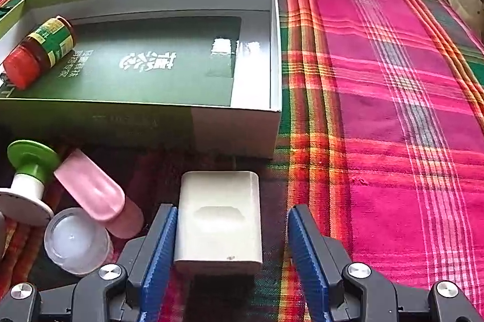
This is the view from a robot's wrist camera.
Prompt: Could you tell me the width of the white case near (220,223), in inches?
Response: 1.2 in.

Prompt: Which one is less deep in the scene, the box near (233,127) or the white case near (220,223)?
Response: The white case.

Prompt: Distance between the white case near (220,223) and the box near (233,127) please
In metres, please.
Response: 0.045 m.

